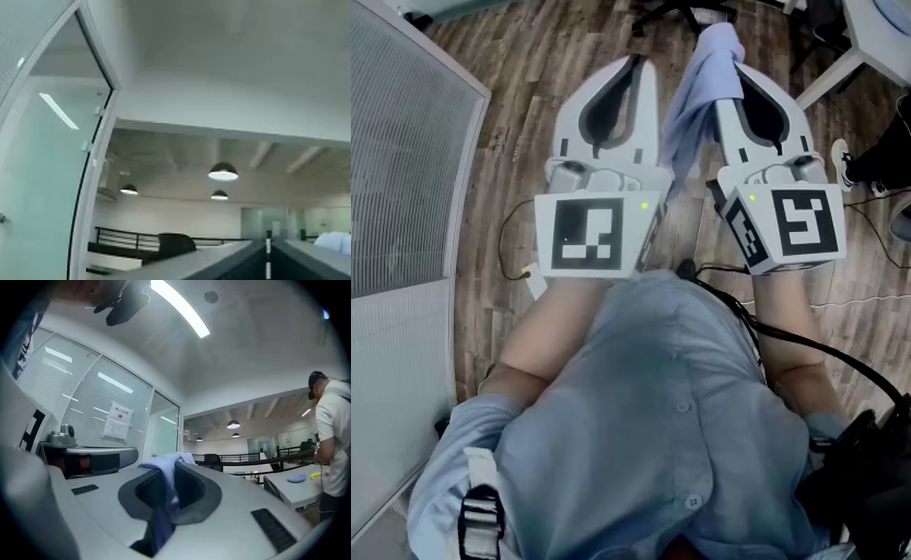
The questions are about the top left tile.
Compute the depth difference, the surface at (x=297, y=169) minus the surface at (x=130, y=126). 420 centimetres
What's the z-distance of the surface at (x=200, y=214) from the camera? 725 centimetres
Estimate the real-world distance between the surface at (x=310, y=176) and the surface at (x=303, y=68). 630 centimetres
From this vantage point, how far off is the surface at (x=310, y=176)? 677 centimetres
